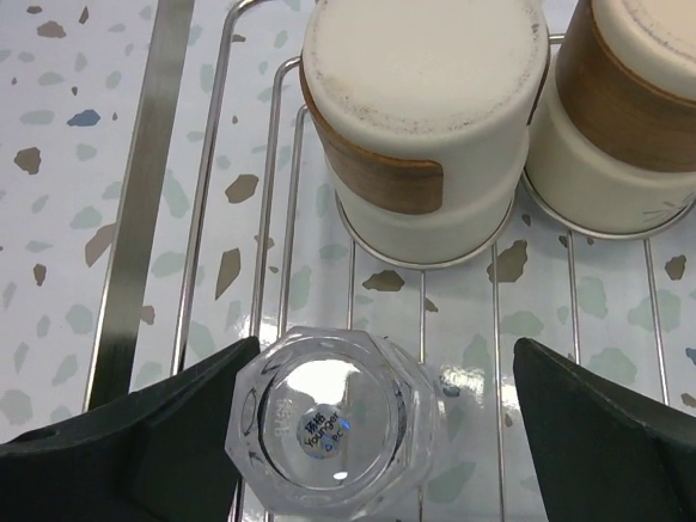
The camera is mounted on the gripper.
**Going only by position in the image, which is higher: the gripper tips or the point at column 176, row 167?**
the point at column 176, row 167

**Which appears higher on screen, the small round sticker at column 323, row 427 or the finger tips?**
the finger tips

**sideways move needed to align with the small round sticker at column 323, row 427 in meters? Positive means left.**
0.015

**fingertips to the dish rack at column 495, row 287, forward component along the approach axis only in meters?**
0.059

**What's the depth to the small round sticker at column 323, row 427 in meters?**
0.115

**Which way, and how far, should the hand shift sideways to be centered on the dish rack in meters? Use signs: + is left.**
-0.050

